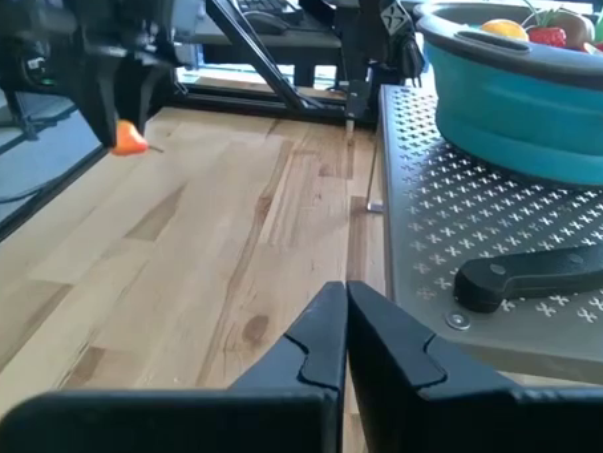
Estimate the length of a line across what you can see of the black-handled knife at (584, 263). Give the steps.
Actual size ~ 1.9 cm
Edges: (582, 246), (588, 290)
Size in the image = sqrt((588 - 582)**2 + (290 - 246)**2) = 44 px
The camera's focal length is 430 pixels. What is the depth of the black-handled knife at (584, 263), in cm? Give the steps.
Distance from the camera = focal length * actual size / size in the image = 430 * 1.9 / 44 = 18.6 cm
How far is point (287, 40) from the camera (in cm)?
91.5
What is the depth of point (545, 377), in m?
0.154
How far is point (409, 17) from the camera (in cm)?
57.0
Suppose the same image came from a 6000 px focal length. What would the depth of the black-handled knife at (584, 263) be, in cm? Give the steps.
Distance from the camera = focal length * actual size / size in the image = 6000 * 1.9 / 44 = 259.1 cm
